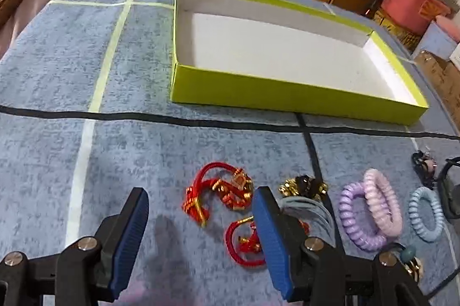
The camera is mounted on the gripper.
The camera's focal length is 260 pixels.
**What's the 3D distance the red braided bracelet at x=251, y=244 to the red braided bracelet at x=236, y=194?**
It's about 3.1 cm.

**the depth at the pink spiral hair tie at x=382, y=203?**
The depth is 15.5 cm.

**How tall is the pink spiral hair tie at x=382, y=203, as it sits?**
Its top is 2.2 cm up.

